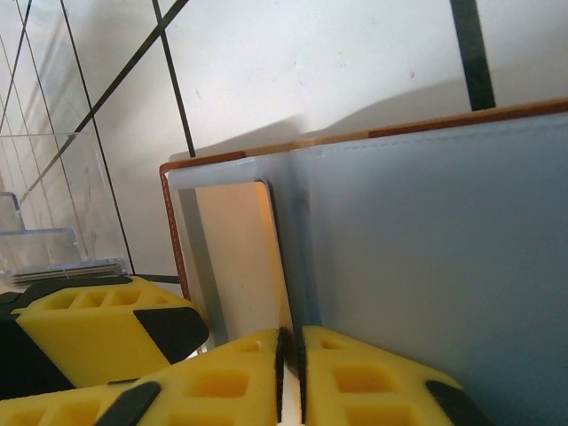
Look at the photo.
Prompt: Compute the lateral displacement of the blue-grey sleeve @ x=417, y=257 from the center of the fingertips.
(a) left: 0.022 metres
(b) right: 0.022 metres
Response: (b)

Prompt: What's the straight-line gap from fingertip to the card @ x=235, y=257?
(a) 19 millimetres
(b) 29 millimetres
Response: (b)

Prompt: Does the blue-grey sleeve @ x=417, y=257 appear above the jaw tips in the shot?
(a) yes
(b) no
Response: (a)

